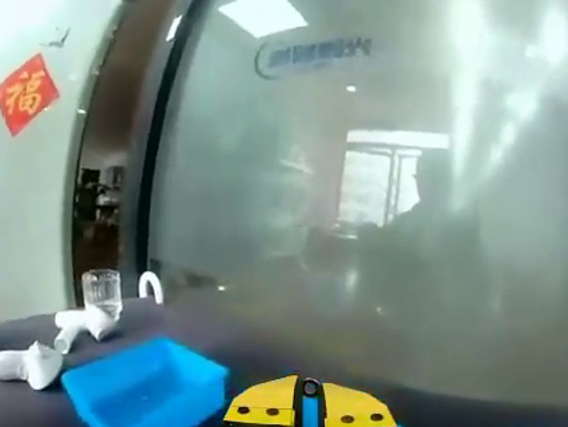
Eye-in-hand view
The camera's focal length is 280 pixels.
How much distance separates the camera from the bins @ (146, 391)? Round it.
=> I'd say 26cm.
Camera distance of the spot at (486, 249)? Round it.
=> It's 31cm away.
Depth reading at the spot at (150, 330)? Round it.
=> 44cm, roughly.
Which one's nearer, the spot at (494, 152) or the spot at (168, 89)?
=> The spot at (494, 152) is in front.
